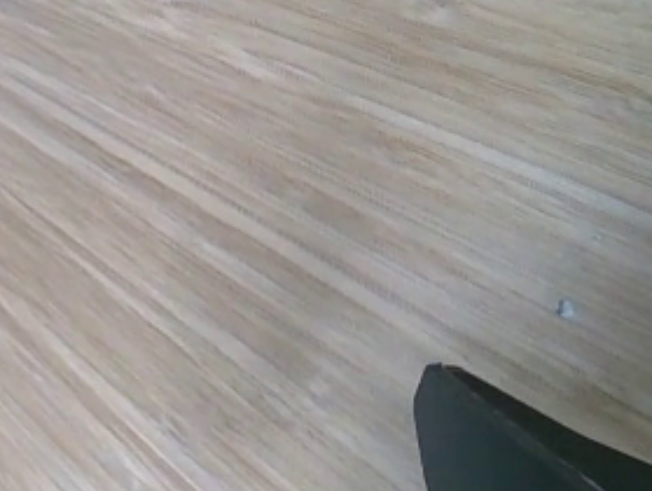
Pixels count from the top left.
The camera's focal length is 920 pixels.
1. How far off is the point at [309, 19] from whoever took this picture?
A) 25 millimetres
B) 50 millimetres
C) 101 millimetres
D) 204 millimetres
D)
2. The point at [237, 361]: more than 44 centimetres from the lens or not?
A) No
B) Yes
A)
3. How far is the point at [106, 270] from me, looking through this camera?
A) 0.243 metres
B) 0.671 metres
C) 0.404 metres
A)
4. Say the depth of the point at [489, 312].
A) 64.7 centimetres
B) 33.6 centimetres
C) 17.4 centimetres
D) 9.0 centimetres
C)
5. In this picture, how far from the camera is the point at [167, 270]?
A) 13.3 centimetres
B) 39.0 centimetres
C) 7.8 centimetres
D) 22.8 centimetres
D)
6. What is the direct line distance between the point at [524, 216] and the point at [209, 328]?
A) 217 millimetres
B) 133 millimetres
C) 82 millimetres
C)
